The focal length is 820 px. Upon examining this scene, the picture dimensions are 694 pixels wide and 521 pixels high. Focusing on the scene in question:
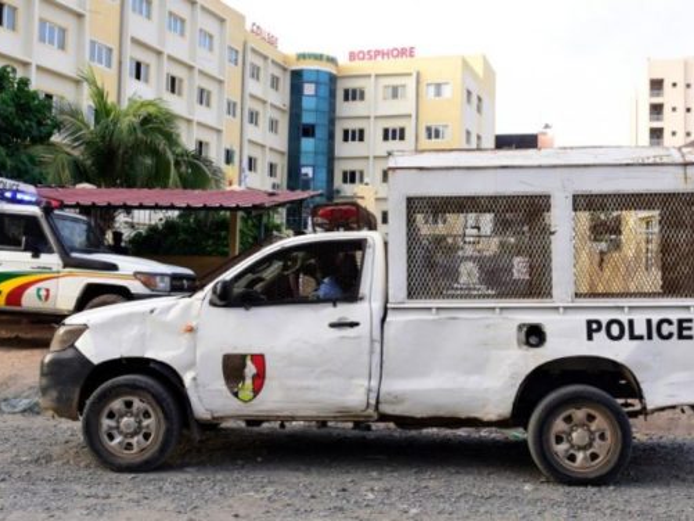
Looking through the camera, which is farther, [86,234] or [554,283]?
[86,234]

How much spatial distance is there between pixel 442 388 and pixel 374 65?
209ft

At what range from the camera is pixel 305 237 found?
253 inches

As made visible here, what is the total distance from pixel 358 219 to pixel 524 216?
1.37 m

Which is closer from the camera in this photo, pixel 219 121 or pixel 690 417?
pixel 690 417

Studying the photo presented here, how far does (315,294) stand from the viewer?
624 centimetres

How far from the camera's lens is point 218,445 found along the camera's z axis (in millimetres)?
7333

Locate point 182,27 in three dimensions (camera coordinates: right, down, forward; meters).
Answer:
(-9.81, -13.89, 48.81)

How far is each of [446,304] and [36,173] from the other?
1288 centimetres

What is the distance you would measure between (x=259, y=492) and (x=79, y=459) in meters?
1.81

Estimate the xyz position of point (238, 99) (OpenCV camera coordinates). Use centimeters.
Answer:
(-741, -1107, 5632)

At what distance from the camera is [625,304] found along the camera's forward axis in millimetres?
6008

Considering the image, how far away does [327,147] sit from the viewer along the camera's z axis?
6642 cm

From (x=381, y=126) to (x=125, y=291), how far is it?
187 ft

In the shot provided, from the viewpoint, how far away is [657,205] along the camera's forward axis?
6.10 metres

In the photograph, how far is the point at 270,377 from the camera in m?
6.09

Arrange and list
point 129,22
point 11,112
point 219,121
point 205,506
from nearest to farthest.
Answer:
point 205,506
point 11,112
point 129,22
point 219,121

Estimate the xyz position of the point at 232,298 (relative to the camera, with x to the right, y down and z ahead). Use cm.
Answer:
(-86, 29, 615)

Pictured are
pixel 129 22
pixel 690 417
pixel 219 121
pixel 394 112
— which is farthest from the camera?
pixel 394 112

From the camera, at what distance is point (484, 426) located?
6163mm

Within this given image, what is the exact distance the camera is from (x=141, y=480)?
6.01 m

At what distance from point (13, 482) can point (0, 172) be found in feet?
36.4

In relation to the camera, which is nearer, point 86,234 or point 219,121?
point 86,234
